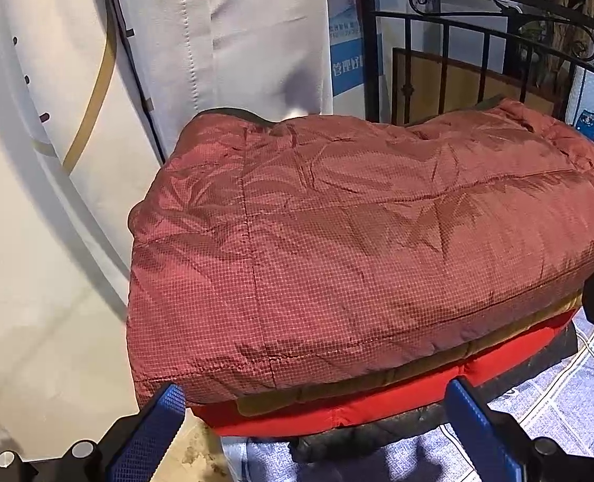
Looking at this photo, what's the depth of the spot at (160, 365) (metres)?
0.156 metres.
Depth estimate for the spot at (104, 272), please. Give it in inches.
16.5 inches.
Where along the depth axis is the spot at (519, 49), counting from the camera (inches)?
30.9 inches.
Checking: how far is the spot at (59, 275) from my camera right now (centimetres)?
50.8 centimetres.
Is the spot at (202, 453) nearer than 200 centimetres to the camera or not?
Yes.
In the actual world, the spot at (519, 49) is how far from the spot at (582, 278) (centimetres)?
107.9 centimetres.
